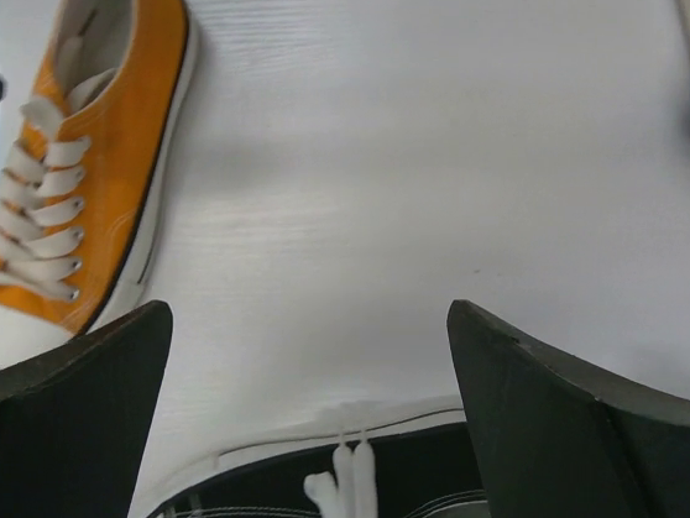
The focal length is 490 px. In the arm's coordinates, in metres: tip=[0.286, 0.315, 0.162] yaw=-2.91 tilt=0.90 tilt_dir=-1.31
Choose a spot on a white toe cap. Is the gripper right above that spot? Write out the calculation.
White toe cap: at (5, 335)
Where the gripper would land: (318, 288)
Offset right in the picture ≈ -0.171 m
Offset up in the picture ≈ -0.024 m
Picture right, in the arm's axes = (cos(yaw), sin(yaw)) = (cos(-2.91), sin(-2.91)) = (-0.973, -0.230)
Picture up, in the arm's axes = (-sin(yaw), cos(yaw)) = (0.230, -0.973)
Move = offset right × picture right + offset up × picture up = -0.171 × (-0.973, -0.230) + (-0.024) × (0.230, -0.973) = (0.161, 0.063) m
Goal = tip + move = (0.286, 0.315) + (0.161, 0.063) = (0.447, 0.378) m
Distance to move = √(0.161² + 0.063²) = 0.173 m
Lined up (within 0.02 m)? 0.173 ≥ 0.02, so no
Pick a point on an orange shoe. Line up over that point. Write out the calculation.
Orange shoe: at (63, 265)
Where the gripper would land: (318, 288)
Offset right in the picture ≈ -0.137 m
Offset up in the picture ≈ 0.014 m
Picture right, in the arm's axes = (cos(yaw), sin(yaw)) = (cos(-2.91), sin(-2.91)) = (-0.973, -0.230)
Picture up, in the arm's axes = (-sin(yaw), cos(yaw)) = (0.230, -0.973)
Move = offset right × picture right + offset up × picture up = -0.137 × (-0.973, -0.230) + 0.014 × (0.230, -0.973) = (0.137, 0.018) m
Goal = tip + move = (0.286, 0.315) + (0.137, 0.018) = (0.423, 0.333) m
Distance to move = √(0.137² + 0.018²) = 0.138 m
Lined up before moving (within 0.02 m)? 0.138 ≥ 0.02, so no
